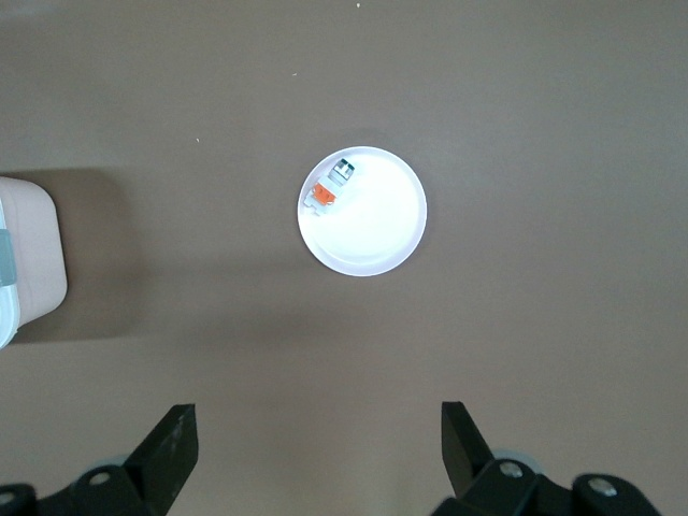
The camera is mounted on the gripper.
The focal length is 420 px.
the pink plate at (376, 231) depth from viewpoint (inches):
24
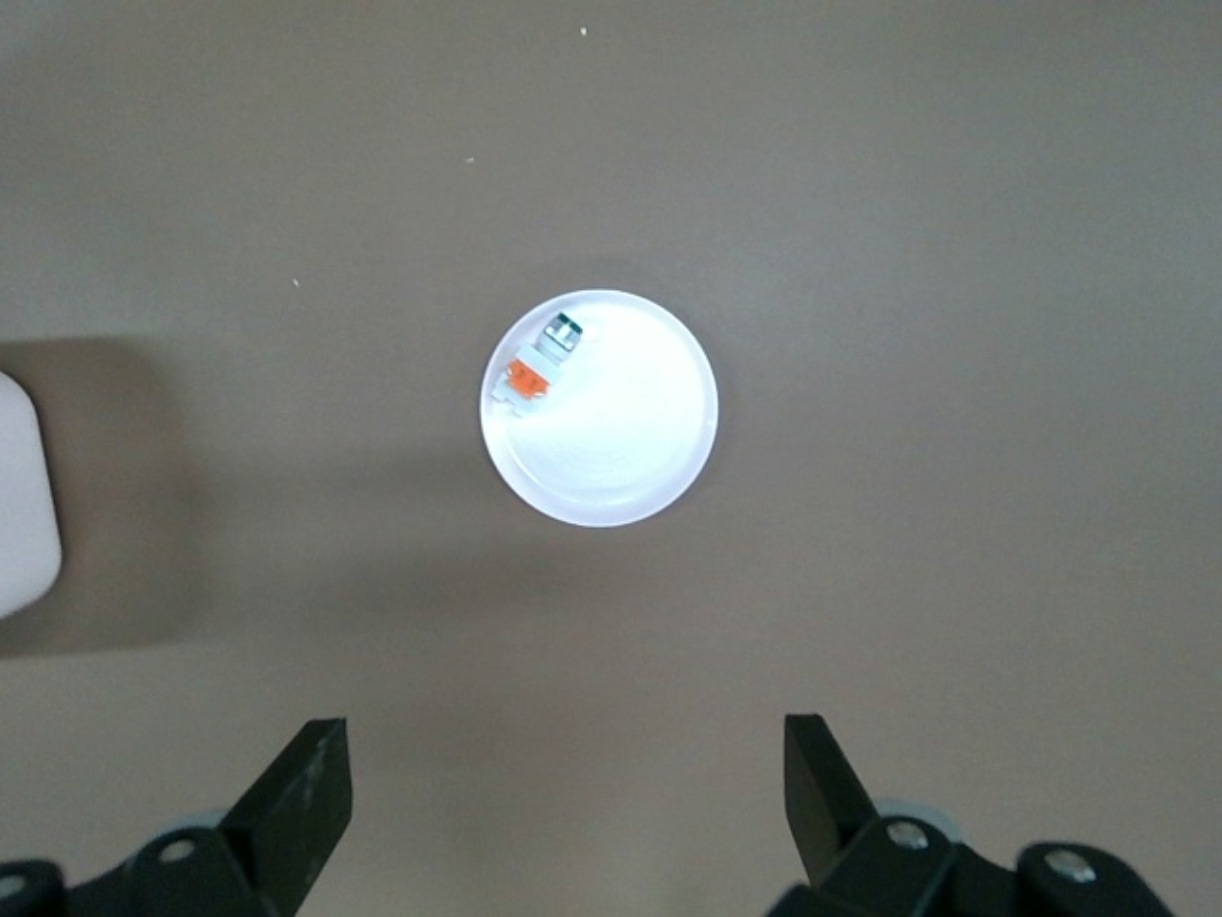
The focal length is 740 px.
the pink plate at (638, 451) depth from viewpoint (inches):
23
